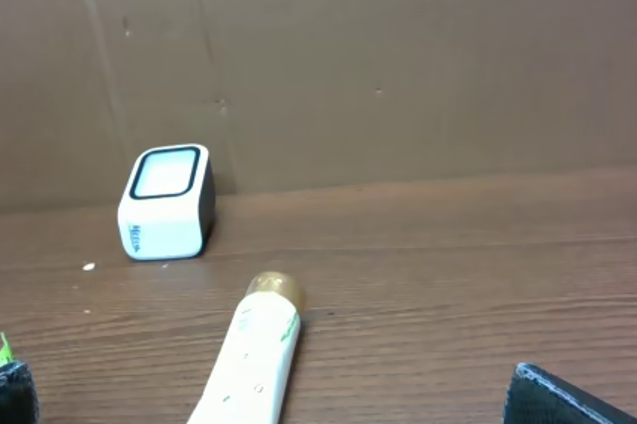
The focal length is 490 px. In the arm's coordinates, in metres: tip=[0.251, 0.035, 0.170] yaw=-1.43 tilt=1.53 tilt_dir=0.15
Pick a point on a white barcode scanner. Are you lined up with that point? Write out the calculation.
White barcode scanner: pixel (165, 202)
Spot straight below the gripper: below the picture
Offset right in the picture ≈ -0.130 m
Offset up in the picture ≈ 0.385 m
Picture right, in the arm's axes = (cos(yaw), sin(yaw)) = (cos(-1.43), sin(-1.43)) = (0.140, -0.990)
Picture up, in the arm's axes = (-sin(yaw), cos(yaw)) = (0.990, 0.140)
Move = offset right · picture right + offset up · picture up = -0.130 · (0.140, -0.990) + 0.385 · (0.990, 0.140) = (0.363, 0.183) m
New position = tip + move = (0.251, 0.035) + (0.363, 0.183) = (0.614, 0.218) m
Distance to move = √(0.363² + 0.183²) = 0.407 m
Lined up (within 0.02 m)? 0.407 ≥ 0.02, so no
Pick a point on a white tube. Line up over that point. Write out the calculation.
White tube: pixel (247, 384)
Spot straight below the gripper: below the picture
Offset right in the picture ≈ -0.037 m
Offset up in the picture ≈ 0.151 m
Picture right, in the arm's axes = (cos(yaw), sin(yaw)) = (cos(-1.43), sin(-1.43)) = (0.140, -0.990)
Picture up, in the arm's axes = (-sin(yaw), cos(yaw)) = (0.990, 0.140)
Move = offset right · picture right + offset up · picture up = -0.037 · (0.140, -0.990) + 0.151 · (0.990, 0.140) = (0.144, 0.058) m
New position = tip + move = (0.251, 0.035) + (0.144, 0.058) = (0.395, 0.093) m
Distance to move = √(0.144² + 0.058²) = 0.155 m
Lined up before moving (within 0.02 m)? 0.155 ≥ 0.02, so no
